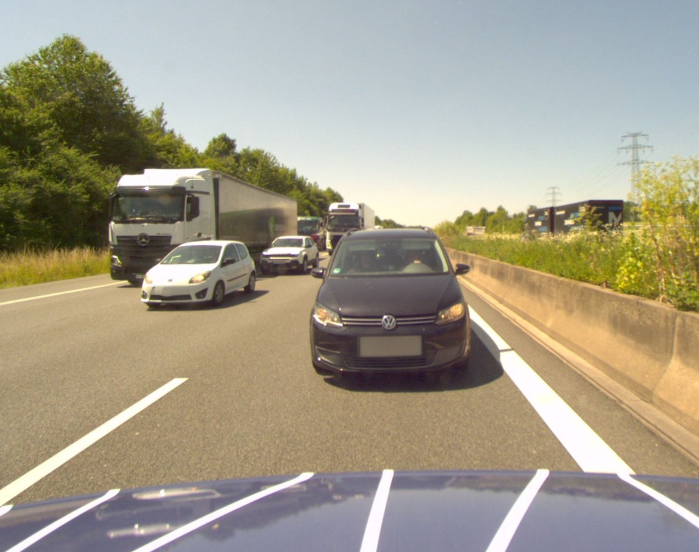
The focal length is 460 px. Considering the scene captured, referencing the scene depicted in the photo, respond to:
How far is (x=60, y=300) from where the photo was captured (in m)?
13.5

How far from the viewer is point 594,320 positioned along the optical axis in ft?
17.9

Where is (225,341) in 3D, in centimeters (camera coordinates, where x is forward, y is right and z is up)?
(775, -196, -103)

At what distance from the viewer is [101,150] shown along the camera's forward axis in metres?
32.4

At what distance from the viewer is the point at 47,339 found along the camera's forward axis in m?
8.51

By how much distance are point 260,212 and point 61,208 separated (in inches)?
415

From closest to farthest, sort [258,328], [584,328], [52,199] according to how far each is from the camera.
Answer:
[584,328]
[258,328]
[52,199]

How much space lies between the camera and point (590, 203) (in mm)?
32287

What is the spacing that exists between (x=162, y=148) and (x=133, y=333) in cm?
3374

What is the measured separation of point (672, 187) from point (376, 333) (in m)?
3.27

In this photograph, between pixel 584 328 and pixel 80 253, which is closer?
pixel 584 328

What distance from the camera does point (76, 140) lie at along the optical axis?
1219 inches

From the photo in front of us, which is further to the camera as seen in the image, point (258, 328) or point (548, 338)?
point (258, 328)

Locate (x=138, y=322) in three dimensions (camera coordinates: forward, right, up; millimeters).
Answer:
(9701, -4145, -895)

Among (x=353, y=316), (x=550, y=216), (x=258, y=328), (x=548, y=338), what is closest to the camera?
(x=353, y=316)

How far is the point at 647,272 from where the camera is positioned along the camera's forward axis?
186 inches

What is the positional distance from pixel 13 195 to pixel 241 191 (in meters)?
10.00

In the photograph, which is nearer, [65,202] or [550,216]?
[65,202]

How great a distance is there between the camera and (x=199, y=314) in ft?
34.2

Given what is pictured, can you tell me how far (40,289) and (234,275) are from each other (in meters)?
8.87

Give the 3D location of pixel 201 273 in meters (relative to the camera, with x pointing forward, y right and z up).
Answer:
(10.49, -3.20, 0.08)

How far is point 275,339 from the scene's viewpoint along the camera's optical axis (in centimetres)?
769

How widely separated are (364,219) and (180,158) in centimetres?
1719
